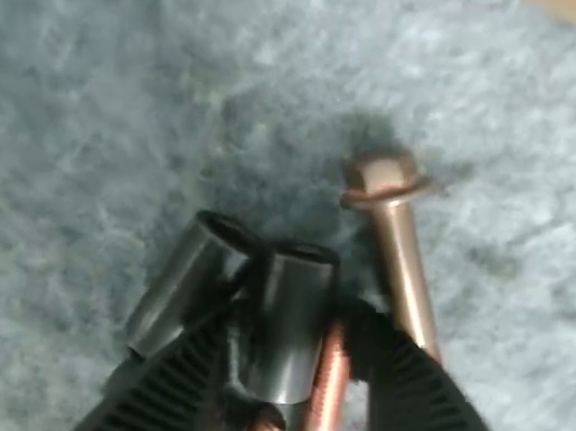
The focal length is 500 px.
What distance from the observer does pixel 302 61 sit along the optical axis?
0.115 m

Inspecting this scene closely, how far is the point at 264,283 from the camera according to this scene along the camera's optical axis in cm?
10.8

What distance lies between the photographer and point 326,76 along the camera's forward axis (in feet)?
0.379

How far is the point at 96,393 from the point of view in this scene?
0.136m

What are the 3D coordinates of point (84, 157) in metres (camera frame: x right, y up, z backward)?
(-0.050, 0.014, -0.125)

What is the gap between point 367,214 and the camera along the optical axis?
0.392 feet

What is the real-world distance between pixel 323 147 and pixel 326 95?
0.012 meters

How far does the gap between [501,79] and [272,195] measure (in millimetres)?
58

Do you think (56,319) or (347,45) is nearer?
(347,45)

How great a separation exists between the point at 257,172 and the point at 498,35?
0.201 feet

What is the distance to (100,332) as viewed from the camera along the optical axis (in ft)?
0.436

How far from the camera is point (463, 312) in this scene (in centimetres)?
12.1

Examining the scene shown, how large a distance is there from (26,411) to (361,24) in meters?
0.133

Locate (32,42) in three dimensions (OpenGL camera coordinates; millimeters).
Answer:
(-60, 41, -122)

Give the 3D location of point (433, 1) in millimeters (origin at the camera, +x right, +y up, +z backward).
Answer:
(32, 46, -110)

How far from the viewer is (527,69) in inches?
4.33

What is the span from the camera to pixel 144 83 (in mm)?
120

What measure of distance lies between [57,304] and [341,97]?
3.53 inches
